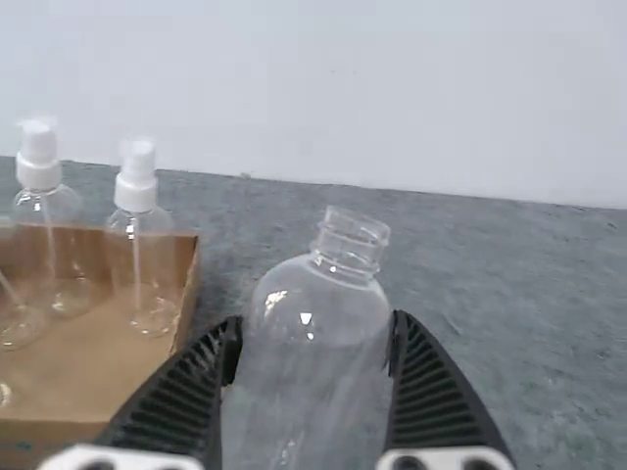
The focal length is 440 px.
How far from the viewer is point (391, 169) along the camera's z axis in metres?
0.521

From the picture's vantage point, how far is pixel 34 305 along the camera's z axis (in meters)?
0.330

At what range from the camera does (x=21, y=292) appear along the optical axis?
0.330 meters

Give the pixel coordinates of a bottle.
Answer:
(313, 295)

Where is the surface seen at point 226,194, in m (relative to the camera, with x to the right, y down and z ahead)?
(-0.106, -0.046, 0.488)

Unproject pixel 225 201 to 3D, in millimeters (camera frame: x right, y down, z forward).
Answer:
(-105, -37, 477)

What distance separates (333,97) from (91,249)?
27.7 centimetres

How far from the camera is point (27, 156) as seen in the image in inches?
10.08

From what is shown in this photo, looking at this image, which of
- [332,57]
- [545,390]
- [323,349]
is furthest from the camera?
[332,57]

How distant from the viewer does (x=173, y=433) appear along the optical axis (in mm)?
84

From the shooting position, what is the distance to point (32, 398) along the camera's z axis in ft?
0.926

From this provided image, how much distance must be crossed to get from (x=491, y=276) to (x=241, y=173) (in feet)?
0.971

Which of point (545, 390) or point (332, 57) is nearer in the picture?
point (545, 390)

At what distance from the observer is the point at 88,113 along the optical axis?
472 mm

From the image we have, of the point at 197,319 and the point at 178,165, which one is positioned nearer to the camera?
the point at 197,319

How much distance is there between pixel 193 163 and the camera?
511 mm

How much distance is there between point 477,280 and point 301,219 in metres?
0.186

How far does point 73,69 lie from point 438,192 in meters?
0.420
